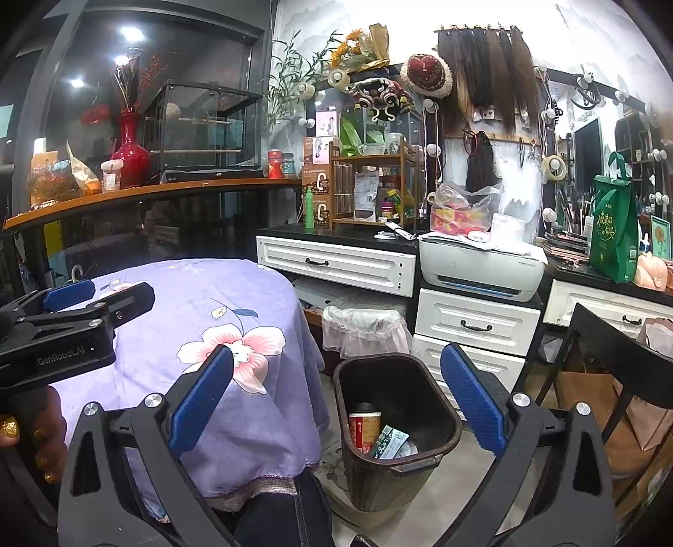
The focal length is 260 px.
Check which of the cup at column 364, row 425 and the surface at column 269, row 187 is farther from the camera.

The surface at column 269, row 187

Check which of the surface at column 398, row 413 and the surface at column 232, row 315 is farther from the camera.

The surface at column 398, row 413

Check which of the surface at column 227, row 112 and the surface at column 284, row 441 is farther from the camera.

The surface at column 227, row 112

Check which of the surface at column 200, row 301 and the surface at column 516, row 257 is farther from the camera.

The surface at column 516, row 257

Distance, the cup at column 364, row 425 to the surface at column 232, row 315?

15.2 inches

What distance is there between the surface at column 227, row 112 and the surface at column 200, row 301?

57.6 inches

